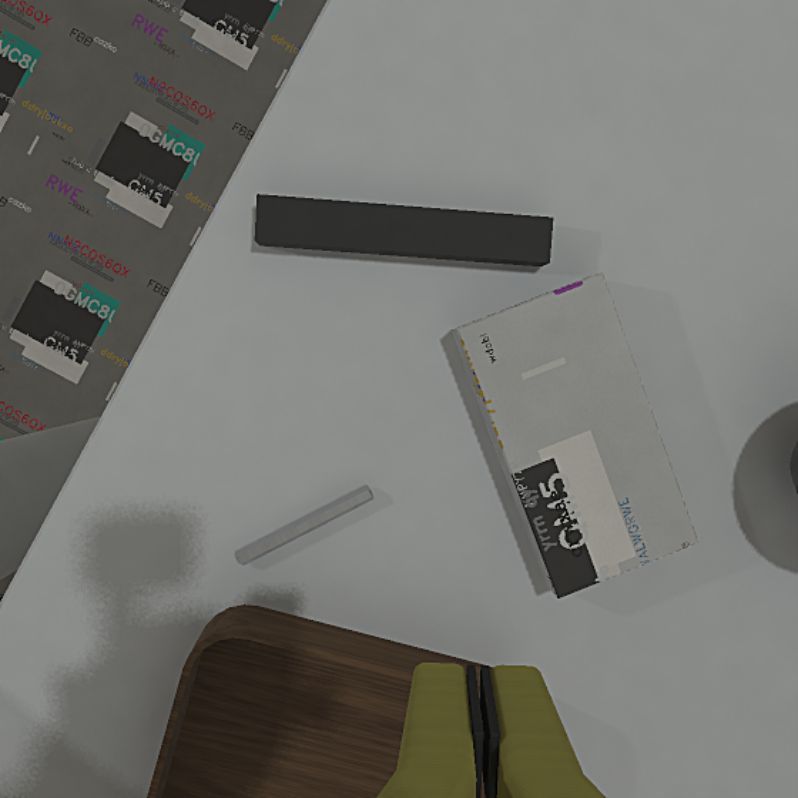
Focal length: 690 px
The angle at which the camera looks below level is 85 degrees.
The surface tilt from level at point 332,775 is 0 degrees.
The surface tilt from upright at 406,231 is 90 degrees.
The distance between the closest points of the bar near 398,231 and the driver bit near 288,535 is 4.1 in.
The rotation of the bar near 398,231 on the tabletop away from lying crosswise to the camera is 4 degrees.
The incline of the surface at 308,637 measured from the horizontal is 90 degrees.
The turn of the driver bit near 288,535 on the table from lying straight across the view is 27 degrees.
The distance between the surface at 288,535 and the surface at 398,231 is 5.6 in.
